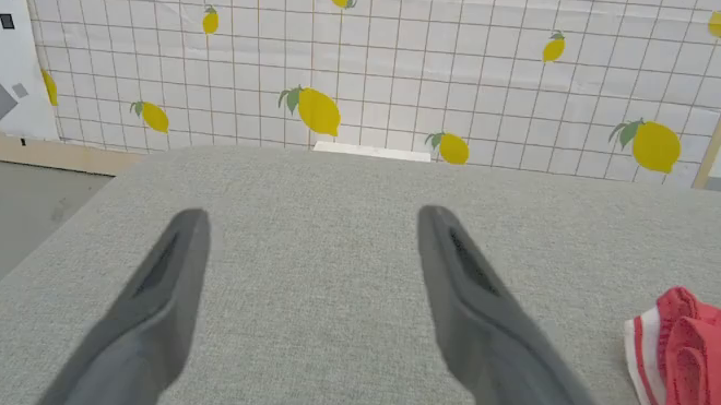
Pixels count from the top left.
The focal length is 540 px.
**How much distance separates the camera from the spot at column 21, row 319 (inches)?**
The spot at column 21, row 319 sits about 11.1 inches away.

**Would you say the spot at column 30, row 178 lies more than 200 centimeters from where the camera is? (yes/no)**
no

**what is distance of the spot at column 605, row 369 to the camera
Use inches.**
Close to 10.8 inches.

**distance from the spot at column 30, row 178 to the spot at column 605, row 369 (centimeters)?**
The distance is about 113.0 centimeters.

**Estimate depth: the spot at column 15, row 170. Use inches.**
About 42.0 inches.

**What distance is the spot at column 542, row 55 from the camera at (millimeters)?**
About 857 millimeters from the camera.

